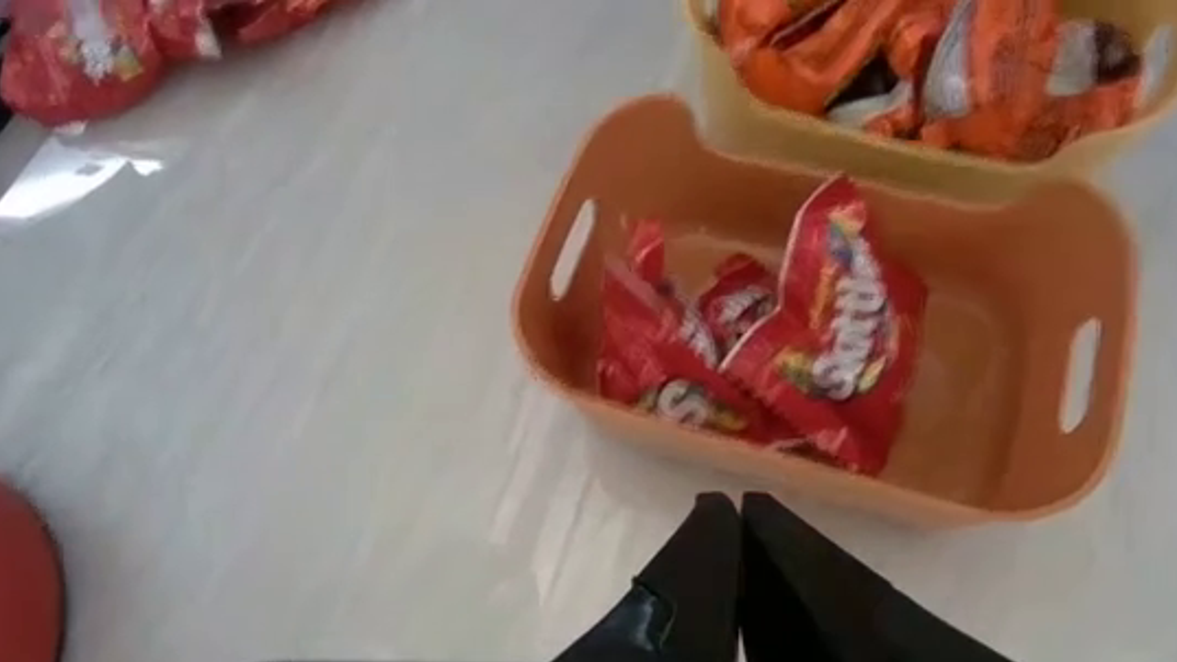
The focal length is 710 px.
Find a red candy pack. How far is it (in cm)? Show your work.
Pixel: (820, 360)
Edge pixels: (778, 288), (915, 357)
Span in pixels = sqrt((915 - 778)^2 + (357 - 288)^2) = 153 px
Real span ≈ 4.5 cm
Depth = focal length * real span / span in pixels = 710 * 4.5 / 153 = 20.9 cm
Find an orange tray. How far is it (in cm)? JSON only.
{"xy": [1024, 264], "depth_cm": 22.4}
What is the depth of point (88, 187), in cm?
29.9
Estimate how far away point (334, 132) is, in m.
0.30
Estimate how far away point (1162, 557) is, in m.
0.21
